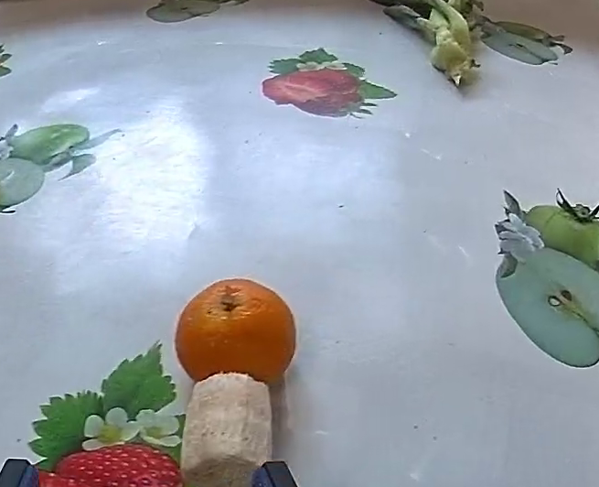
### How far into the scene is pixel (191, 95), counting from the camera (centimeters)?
31.4 cm

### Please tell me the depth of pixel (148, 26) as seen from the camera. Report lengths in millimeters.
411 mm

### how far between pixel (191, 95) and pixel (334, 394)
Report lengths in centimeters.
20.7 cm

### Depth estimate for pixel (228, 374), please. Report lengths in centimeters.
15.0 cm

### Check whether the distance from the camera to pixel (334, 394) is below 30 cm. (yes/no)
yes

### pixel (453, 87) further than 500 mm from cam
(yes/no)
no

